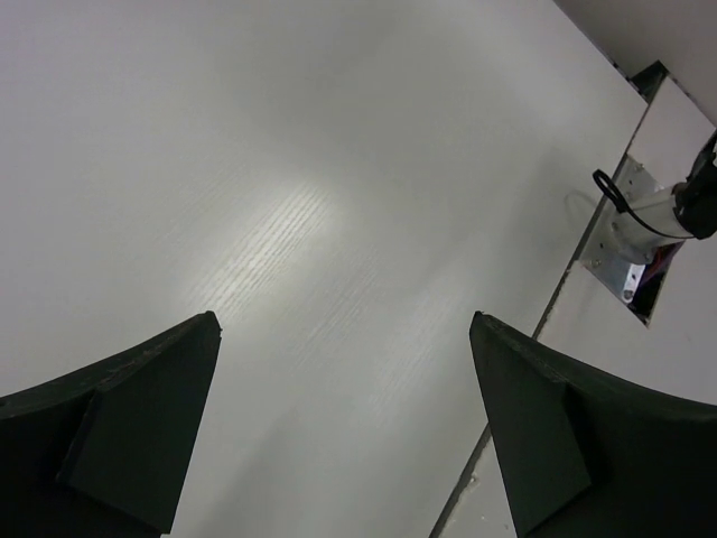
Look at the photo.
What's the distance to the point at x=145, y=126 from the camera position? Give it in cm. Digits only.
37.6
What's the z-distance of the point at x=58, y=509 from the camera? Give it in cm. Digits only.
7.2
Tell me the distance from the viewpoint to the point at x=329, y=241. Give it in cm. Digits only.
41.6
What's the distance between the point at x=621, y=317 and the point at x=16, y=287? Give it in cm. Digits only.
61.0
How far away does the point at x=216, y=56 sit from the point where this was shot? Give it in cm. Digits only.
41.5
